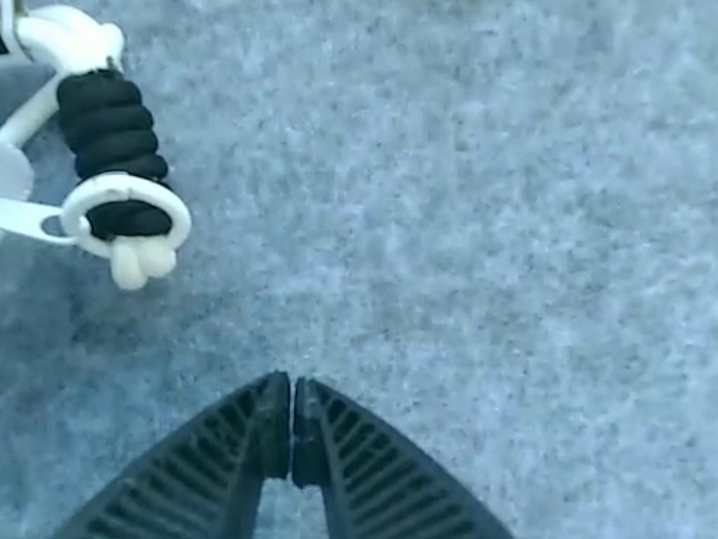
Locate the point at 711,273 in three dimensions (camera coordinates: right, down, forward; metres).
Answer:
(0.071, 0.001, 0.135)

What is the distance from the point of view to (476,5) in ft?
0.477

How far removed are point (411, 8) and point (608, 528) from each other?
0.115 metres

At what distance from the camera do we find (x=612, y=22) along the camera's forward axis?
0.144m

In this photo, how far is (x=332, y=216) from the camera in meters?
0.139

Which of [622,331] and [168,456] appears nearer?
[168,456]

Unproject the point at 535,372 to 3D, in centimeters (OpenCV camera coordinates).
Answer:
(3.5, 2.1, 13.3)

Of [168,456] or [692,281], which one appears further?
[692,281]

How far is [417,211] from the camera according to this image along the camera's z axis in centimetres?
13.9

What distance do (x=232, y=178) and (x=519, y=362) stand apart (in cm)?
7.1

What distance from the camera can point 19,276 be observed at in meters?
0.140

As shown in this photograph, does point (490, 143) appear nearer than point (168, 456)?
No

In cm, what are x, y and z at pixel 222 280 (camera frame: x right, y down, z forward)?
(-2.9, 0.2, 13.8)

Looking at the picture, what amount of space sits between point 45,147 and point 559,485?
0.129m

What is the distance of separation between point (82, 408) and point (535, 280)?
97 millimetres

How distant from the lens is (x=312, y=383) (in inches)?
4.96

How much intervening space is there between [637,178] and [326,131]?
0.066 m

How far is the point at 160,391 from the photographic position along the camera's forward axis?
0.135 meters

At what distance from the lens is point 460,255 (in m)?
0.137

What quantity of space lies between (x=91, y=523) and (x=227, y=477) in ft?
0.062

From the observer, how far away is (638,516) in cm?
12.8
